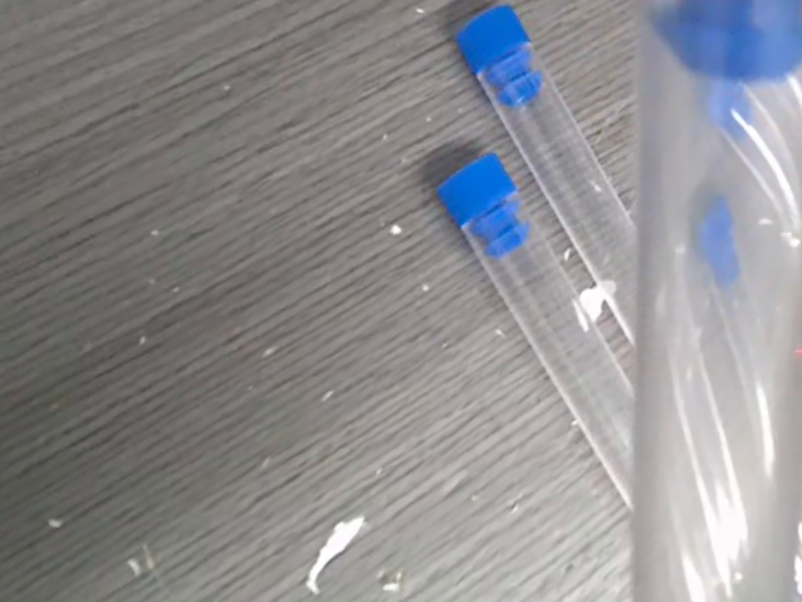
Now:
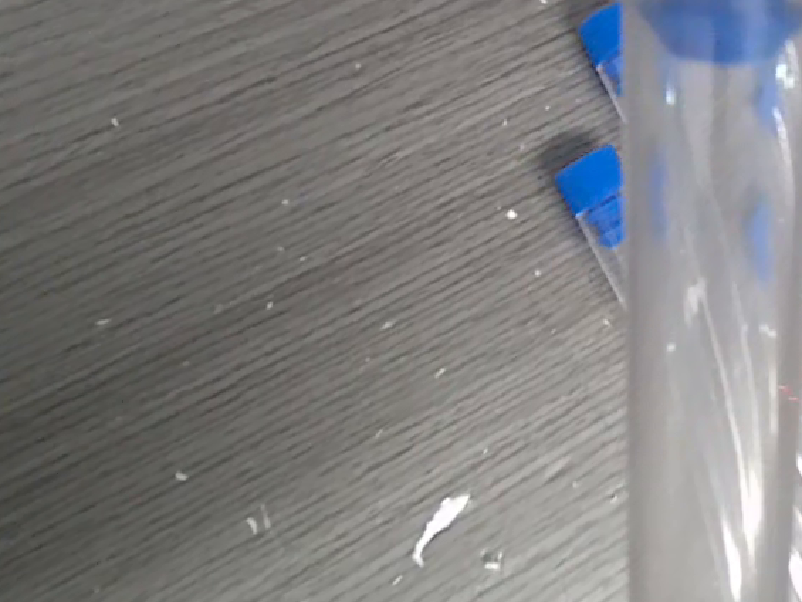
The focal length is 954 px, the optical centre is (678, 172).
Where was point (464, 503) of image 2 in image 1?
[359, 526]
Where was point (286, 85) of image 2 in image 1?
[149, 112]
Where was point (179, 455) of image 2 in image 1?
[52, 500]
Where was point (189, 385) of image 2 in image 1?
[59, 428]
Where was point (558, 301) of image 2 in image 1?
[448, 315]
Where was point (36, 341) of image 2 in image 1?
out of view
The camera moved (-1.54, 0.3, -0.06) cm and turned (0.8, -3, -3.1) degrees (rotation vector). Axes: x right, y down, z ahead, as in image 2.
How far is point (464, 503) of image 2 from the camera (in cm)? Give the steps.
In image 1: (359, 526)
Lens distortion: small, but non-square pixels can throw off triangulation
Depth ≈ 20.8 cm
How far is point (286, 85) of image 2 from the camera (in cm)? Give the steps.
In image 1: (149, 112)
Lens distortion: small
Without the rotation = (149, 112) rotated by (-0.8, 3, 3.1) degrees = (216, 100)
Disparity in x = 216 - 286 = -70 px
Pixels from centre = 216 - 678 = -462 px
Depth = (focal length · move right - pixels from centre · move ahead) / disparity = (954 · (-1.54) - (-462) · (-0.06)) / (-70) = (-1469.16 - 27.72) / (-70) = -1496.88 / (-70) = 21.4 cm
